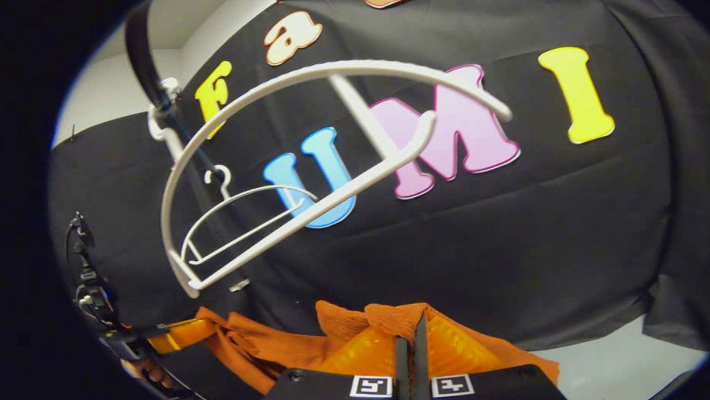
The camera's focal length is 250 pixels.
The 3D distance between the surface at x=511, y=24 and the surface at x=254, y=74 comes to 867 mm.
The Euclidean distance from the surface at x=594, y=133 to the surface at x=502, y=291 measures 616 mm.
The 3D distance between the surface at x=467, y=144 and the surface at x=589, y=209 comes to 424 mm.
From the lens, the surface at x=594, y=133 is about 386 mm away.
Of the surface at x=254, y=74 and the surface at x=467, y=144, the shallower in depth is the surface at x=467, y=144.
Depth-wise, the surface at x=502, y=291 exceeds the surface at x=589, y=209 by 176 mm.
